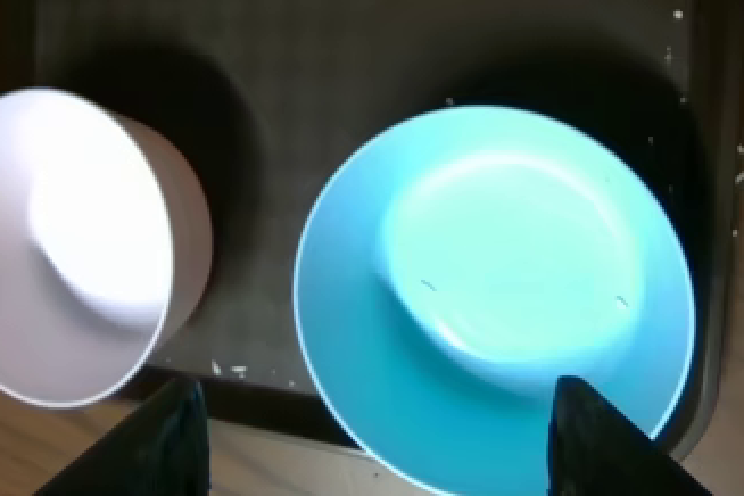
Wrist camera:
remaining TCP advance to the light blue bowl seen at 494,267 (centimeters)? -> 15.2 cm
Next target the black tray seen at 267,28: what gripper-frame move gets the fingertips there (centimeters)? -> left: 4.1 cm, up: 0.1 cm, forward: 21.5 cm
Which way is the light blue bowl from the gripper, left or right? -> right
